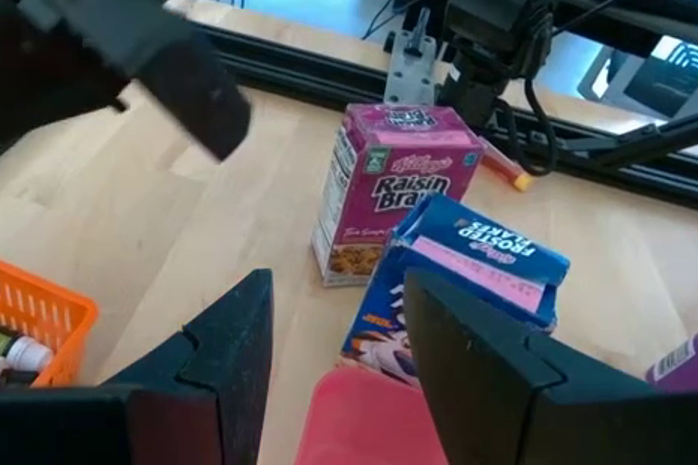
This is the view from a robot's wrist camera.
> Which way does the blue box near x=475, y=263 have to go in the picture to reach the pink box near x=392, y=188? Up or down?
Up
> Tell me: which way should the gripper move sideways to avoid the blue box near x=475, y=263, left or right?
Left
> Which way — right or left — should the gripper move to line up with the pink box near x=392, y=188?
Right
